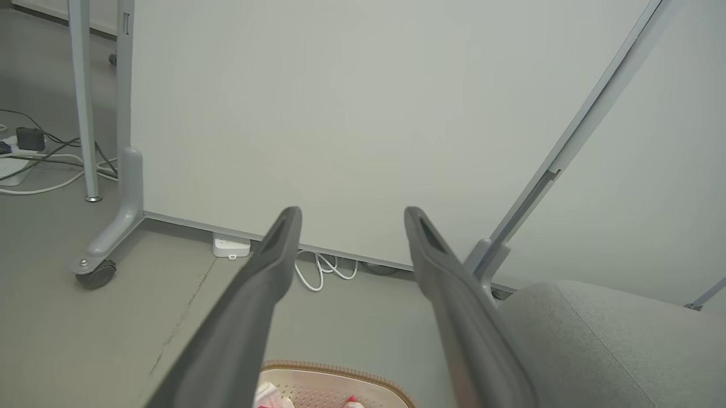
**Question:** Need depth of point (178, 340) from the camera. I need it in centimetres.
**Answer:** 53.8 centimetres or so.

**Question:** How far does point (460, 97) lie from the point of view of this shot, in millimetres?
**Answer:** Around 629 millimetres.

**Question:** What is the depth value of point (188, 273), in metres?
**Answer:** Roughly 0.675 metres from the viewpoint.

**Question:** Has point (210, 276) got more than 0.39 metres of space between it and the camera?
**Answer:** yes

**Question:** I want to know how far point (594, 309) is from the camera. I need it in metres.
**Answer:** Looks like 0.500 metres.

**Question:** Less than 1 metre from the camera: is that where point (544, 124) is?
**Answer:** yes

